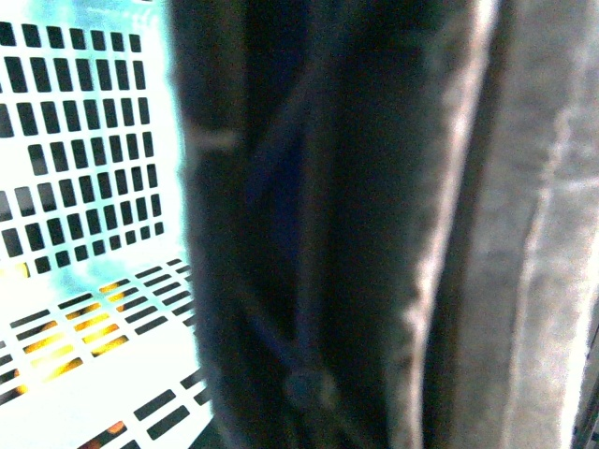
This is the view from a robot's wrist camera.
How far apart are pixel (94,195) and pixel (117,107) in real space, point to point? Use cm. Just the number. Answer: 7.2
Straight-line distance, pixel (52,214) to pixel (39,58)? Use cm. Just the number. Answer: 10.8
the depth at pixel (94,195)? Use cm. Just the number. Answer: 29.5
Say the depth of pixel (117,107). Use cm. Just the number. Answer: 28.6
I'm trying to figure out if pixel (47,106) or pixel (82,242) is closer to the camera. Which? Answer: pixel (47,106)
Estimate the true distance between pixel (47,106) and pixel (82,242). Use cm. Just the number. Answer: 10.5
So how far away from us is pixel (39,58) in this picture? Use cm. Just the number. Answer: 24.1
